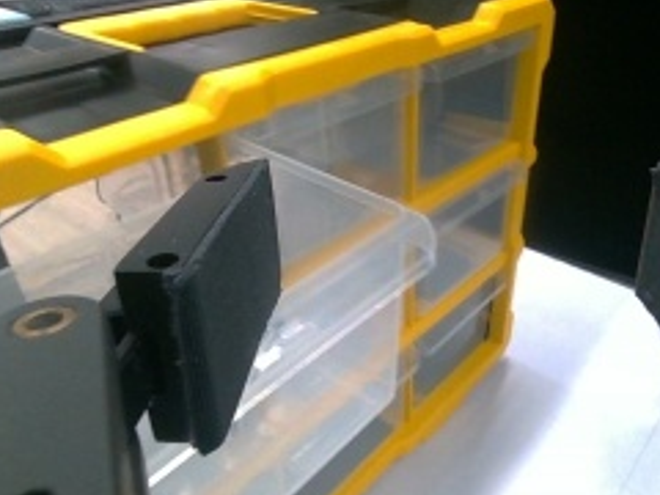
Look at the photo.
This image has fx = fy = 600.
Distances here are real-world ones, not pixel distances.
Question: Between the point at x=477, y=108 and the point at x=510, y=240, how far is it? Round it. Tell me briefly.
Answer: Estimated: 13 cm.

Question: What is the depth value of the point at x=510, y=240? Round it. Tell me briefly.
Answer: 46 cm or so.

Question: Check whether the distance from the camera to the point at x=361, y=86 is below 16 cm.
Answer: No

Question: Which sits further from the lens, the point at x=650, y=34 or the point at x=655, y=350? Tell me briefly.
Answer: The more distant is the point at x=650, y=34.

